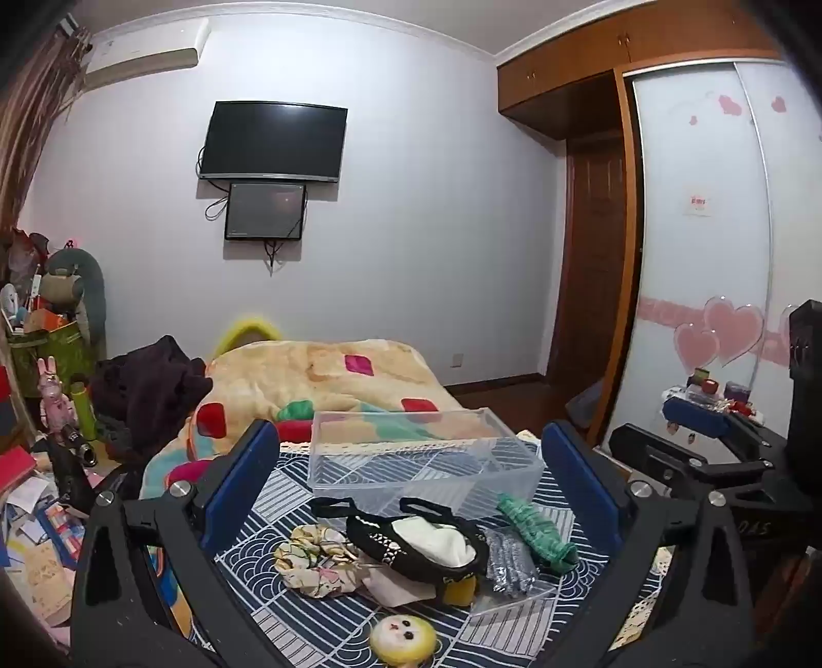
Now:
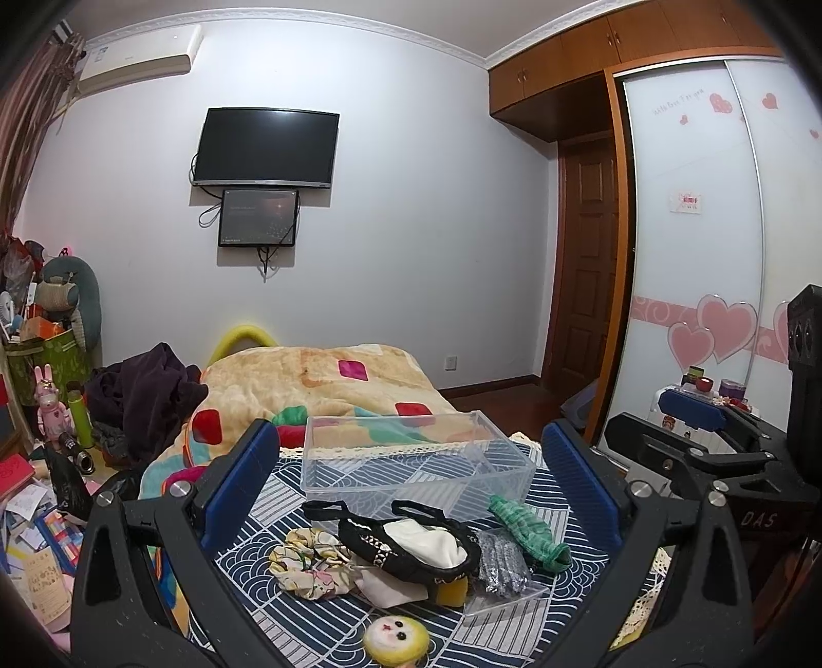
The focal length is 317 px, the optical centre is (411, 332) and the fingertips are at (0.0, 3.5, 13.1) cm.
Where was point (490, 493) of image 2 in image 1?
[497, 491]
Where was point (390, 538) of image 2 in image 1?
[398, 536]
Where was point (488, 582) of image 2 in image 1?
[496, 581]
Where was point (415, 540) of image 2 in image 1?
[424, 538]
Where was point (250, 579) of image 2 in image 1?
[255, 576]
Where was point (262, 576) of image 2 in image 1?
[267, 573]
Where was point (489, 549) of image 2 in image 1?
[497, 548]
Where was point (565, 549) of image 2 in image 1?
[572, 549]
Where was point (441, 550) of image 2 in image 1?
[449, 548]
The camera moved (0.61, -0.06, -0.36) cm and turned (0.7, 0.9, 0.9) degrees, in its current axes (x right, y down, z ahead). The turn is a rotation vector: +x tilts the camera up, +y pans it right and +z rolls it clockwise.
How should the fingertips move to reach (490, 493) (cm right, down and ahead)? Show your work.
Same point in image 1: (497, 491)
Lens distortion: too large to triangulate
Depth ≈ 31.1 cm
Right of the camera ≈ 8.7 cm
Down from the camera ≈ 17.8 cm
From the fingertips = (right, down, depth) - fingertips = (8.7, 17.8, 31.1) - (0.0, 3.5, 13.1) = (8.7, 14.3, 18.0) cm
Between the fingers? no
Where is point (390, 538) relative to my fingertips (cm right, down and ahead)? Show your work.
Same point in image 1: (398, 536)
Lens distortion: too large to triangulate
Depth ≈ 20.8 cm
Right of the camera ≈ -1.7 cm
Down from the camera ≈ 16.0 cm
From the fingertips = (right, down, depth) - fingertips = (-1.7, 16.0, 20.8) - (0.0, 3.5, 13.1) = (-1.7, 12.5, 7.7) cm
Between the fingers? no
